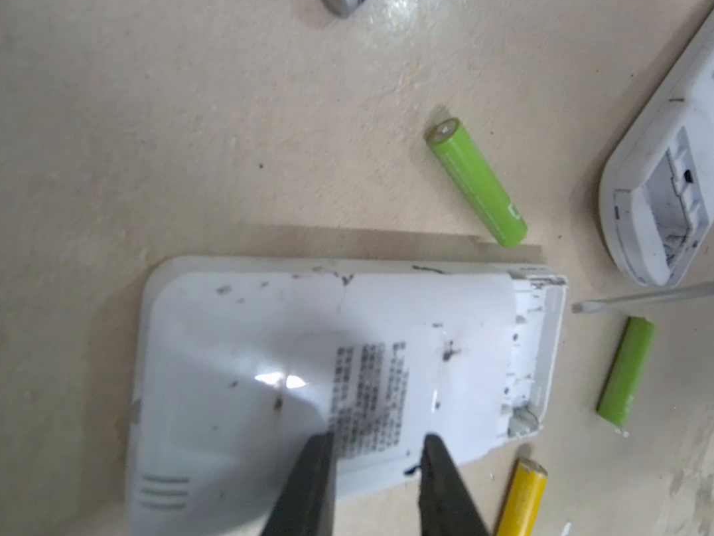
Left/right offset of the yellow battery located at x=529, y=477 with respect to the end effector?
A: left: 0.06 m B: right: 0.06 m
B: right: 0.06 m
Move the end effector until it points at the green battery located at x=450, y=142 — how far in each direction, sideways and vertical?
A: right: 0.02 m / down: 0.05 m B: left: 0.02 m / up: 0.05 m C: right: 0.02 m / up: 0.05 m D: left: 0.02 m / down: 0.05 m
C: right: 0.02 m / up: 0.05 m
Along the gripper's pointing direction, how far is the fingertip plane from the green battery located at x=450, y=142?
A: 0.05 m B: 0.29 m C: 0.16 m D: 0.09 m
A: 0.05 m
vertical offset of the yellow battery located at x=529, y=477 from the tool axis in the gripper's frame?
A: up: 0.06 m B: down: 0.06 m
B: down: 0.06 m
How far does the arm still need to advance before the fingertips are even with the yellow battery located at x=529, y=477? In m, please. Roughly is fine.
0.04 m.
